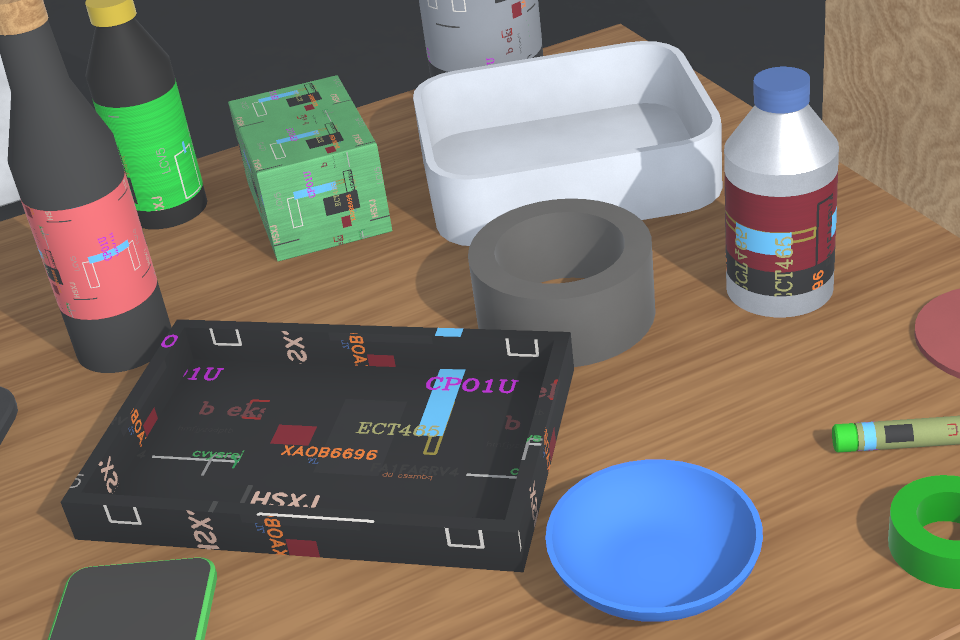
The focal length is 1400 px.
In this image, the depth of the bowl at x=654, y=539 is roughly 0.677 m.
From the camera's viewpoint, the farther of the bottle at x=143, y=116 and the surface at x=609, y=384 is the bottle at x=143, y=116.
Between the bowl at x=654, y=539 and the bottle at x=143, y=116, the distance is 0.467 m.
